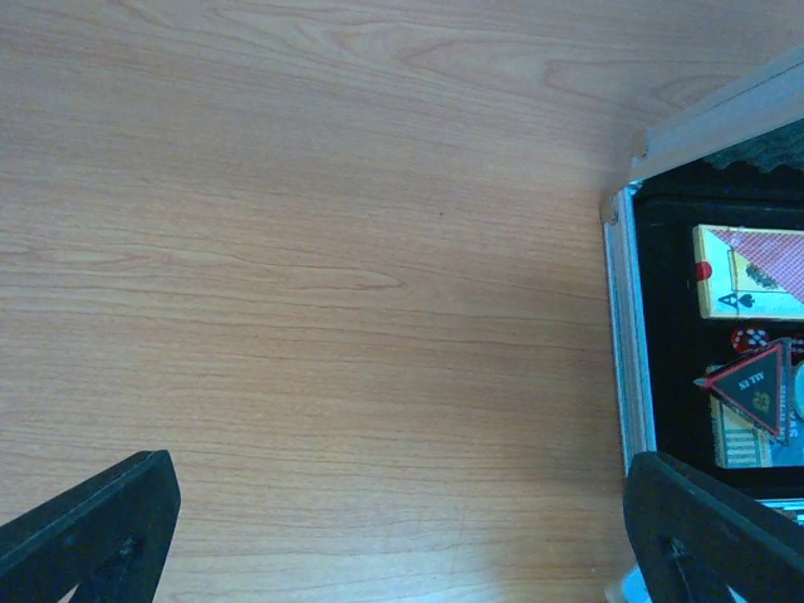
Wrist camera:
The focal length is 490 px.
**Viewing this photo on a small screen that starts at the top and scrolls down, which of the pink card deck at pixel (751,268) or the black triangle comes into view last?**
the black triangle

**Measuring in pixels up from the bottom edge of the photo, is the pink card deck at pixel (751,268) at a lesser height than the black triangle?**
no

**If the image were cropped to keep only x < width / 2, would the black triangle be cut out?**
yes

